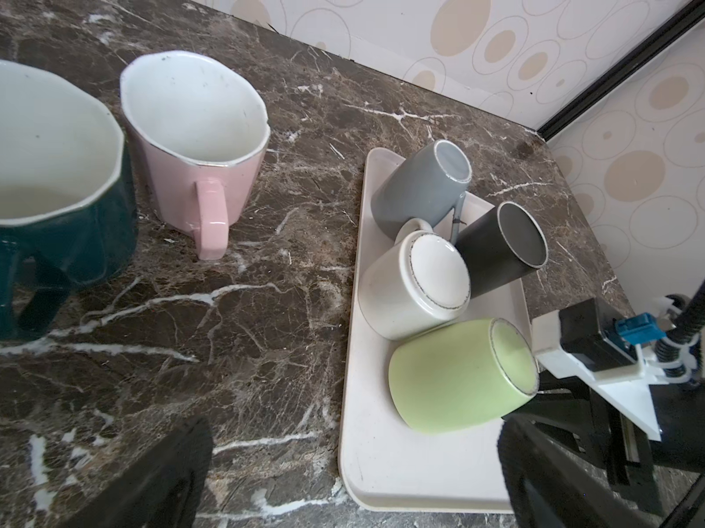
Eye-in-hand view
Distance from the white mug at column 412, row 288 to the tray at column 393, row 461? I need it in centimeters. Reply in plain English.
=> The segment joining the tray at column 393, row 461 and the white mug at column 412, row 288 has a length of 14.7 centimeters.
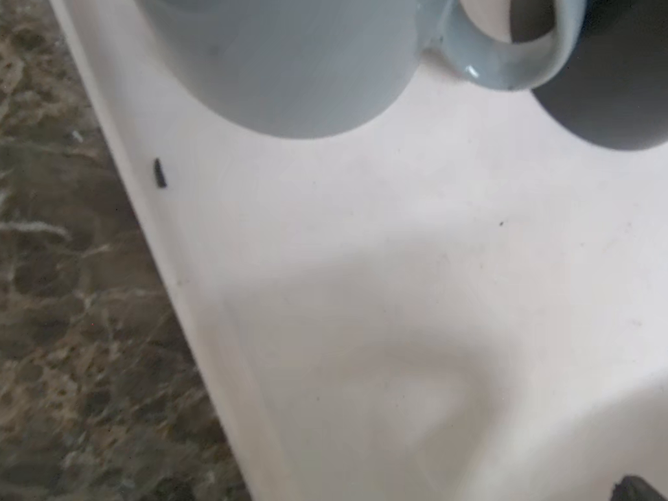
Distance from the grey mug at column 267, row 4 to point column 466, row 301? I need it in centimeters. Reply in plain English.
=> The segment joining point column 466, row 301 and the grey mug at column 267, row 4 has a length of 8.8 centimeters.
